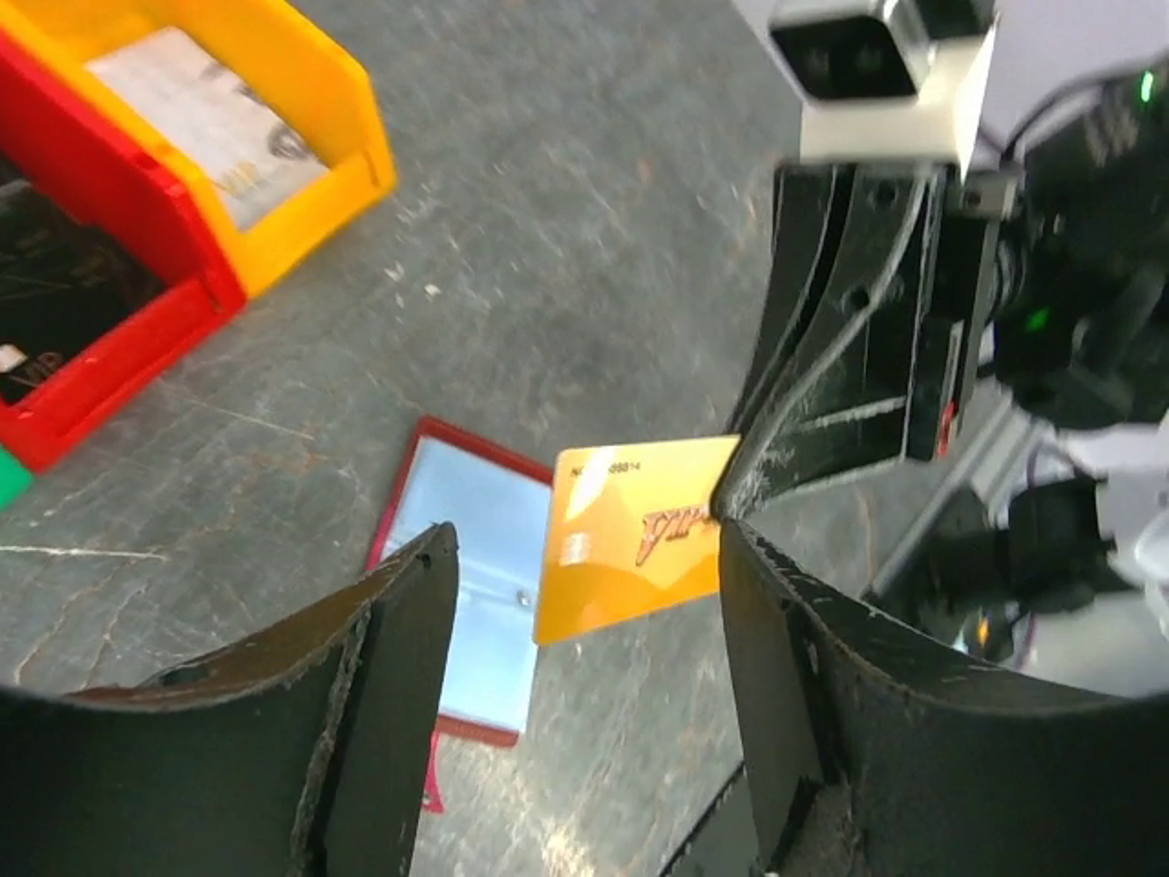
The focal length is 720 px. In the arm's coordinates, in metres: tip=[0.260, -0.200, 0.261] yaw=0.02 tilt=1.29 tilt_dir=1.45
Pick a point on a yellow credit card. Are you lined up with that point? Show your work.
Yellow credit card: at (631, 552)
Going straight down, the gripper lands at: (357, 652)
Gap right in the picture ~ 0.036 m
Gap up in the picture ~ 0.009 m
Picture right, in the arm's axes = (cos(yaw), sin(yaw)) = (cos(0.02), sin(0.02)) = (1.000, 0.020)
Picture up, in the arm's axes = (-sin(yaw), cos(yaw)) = (-0.020, 1.000)
Move = gap right * picture right + gap up * picture up = 0.036 * (1.000, 0.020) + 0.009 * (-0.020, 1.000) = (0.036, 0.010) m
Target = tip + move = (0.260, -0.200) + (0.036, 0.010) = (0.296, -0.190) m
Length of the move = sqrt(0.036**2 + 0.010**2) = 0.037 m
Lined up (within 0.02 m)? 0.037 >= 0.02, so no
